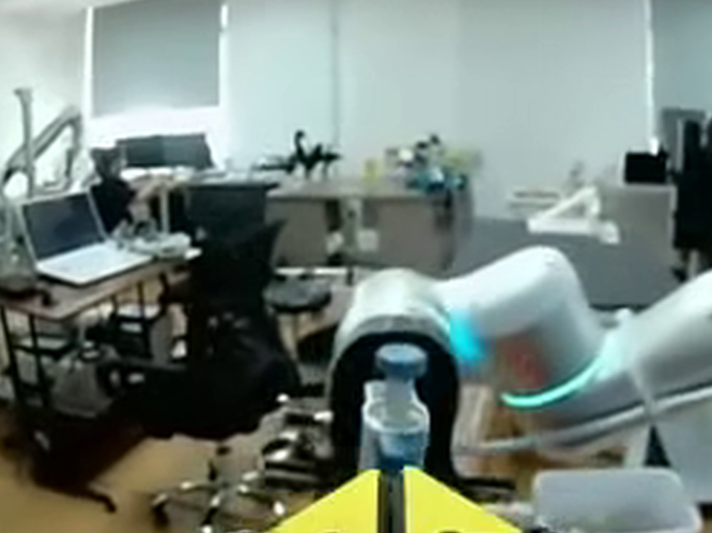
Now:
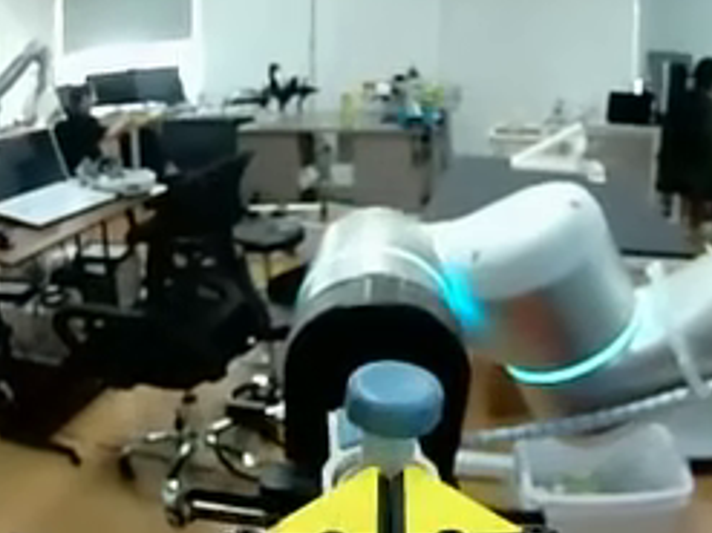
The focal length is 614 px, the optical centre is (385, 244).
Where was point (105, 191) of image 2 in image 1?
[141, 253]
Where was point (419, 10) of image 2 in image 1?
[439, 76]
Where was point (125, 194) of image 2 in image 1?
[160, 257]
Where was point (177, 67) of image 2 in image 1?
[204, 133]
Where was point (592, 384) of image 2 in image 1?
[567, 406]
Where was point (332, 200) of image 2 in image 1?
[358, 264]
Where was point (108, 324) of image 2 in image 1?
[145, 377]
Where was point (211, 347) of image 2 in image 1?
[244, 401]
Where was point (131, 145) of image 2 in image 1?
[160, 208]
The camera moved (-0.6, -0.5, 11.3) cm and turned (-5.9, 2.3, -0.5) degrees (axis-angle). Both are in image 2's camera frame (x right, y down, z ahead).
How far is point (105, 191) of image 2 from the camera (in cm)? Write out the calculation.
In image 1: (141, 253)
Lens distortion: too large to triangulate
Depth ≈ 194.6 cm
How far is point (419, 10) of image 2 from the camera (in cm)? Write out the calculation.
In image 1: (439, 76)
Lens distortion: too large to triangulate
Depth ≈ 449.3 cm
